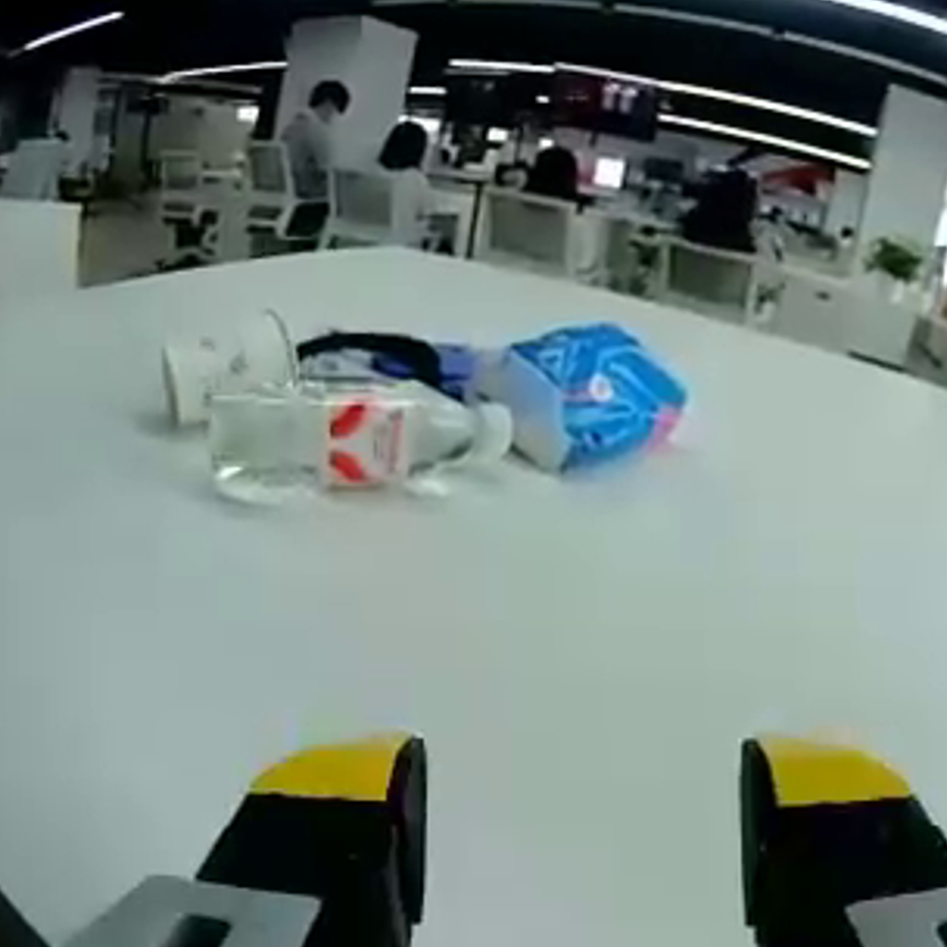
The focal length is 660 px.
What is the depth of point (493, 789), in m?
0.208
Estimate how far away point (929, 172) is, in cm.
512.0
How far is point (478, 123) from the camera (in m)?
3.746
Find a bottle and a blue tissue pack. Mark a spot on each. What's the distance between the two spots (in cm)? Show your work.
Bottle: pixel (313, 437), depth ≈ 34.2 cm
Blue tissue pack: pixel (590, 400), depth ≈ 46.0 cm
Gap in the image plane ≈ 15.6 cm
Depth gap = 46.0 - 34.2 = 11.8 cm
Distance = sqrt(gap in the image plane^2 + depth gap^2) = sqrt(15.6^2 + 11.8^2) = 19.6 cm
